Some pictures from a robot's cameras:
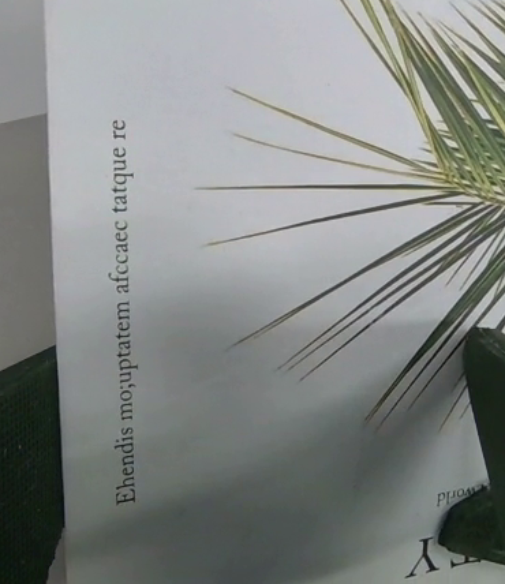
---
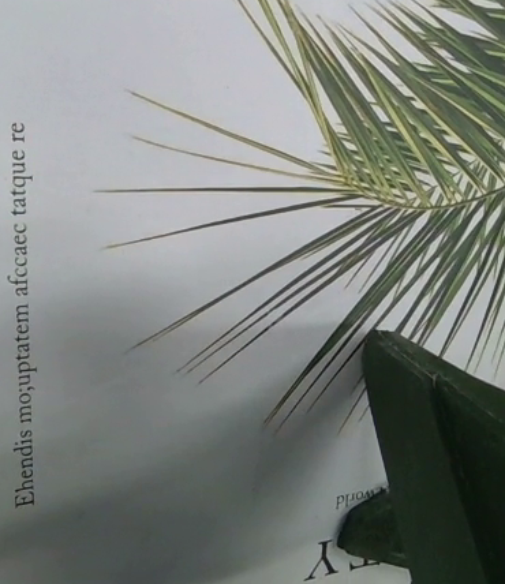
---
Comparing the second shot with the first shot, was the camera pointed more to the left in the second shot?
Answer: no
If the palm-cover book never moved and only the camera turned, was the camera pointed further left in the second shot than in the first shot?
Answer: no
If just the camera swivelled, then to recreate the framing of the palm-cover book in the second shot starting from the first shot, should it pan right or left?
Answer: right
